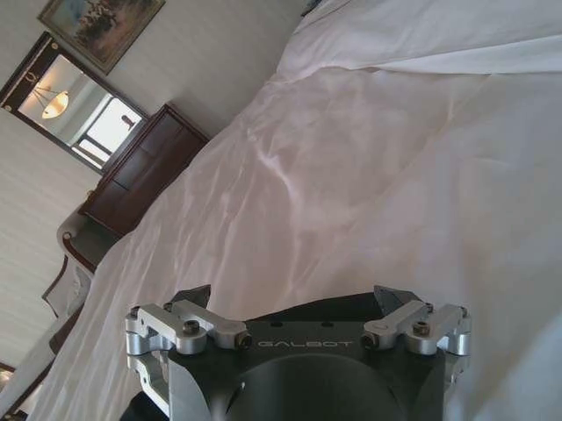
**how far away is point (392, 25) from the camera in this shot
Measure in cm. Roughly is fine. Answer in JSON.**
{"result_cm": 50}

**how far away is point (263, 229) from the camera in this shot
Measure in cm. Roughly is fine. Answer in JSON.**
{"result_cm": 49}

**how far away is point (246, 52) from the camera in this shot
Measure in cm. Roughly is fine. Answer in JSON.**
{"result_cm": 308}

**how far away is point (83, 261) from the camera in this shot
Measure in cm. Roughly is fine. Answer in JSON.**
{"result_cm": 265}

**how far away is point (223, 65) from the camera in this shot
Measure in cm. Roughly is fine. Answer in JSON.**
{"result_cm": 307}

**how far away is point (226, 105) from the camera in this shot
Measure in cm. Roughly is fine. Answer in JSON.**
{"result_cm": 319}

